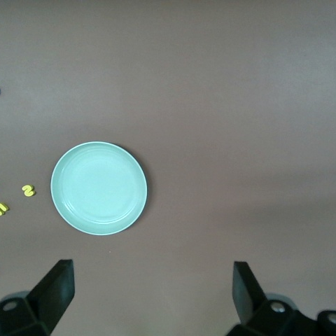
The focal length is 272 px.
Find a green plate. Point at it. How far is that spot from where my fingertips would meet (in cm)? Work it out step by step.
Where the fingertips would meet: pixel (156, 267), depth ≈ 16.4 cm
Green plate: pixel (99, 188), depth ≈ 57.9 cm
Forward = object depth − fingertip depth = 57.9 − 16.4 = 41.5 cm
Right of the fingertips ≈ -14.8 cm
Down from the fingertips ≈ -1.8 cm
Distance = √(forward² + right² + down²) = √(41.5² + (-14.8)² + (-1.8)²) = 44.1 cm
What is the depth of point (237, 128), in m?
0.563
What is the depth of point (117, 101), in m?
0.552
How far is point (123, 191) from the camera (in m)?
0.580
